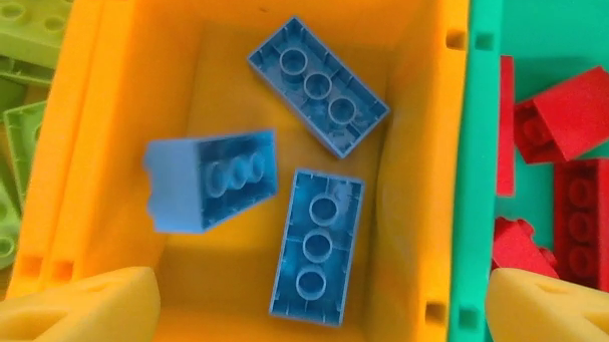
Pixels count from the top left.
Distance from the jaw tips to the orange bin located at (421, 149) along the approach axis? Reply in plain English.
=> Around 5.0 cm forward.
Where's the orange bin located at (421, 149) relative to the claw, left or right? Reply in plain English.
=> Hmm, right.
Robot, how far are your fingertips from the green bin located at (484, 129)? Reply in plain English.
=> About 7.4 cm from the green bin located at (484, 129).
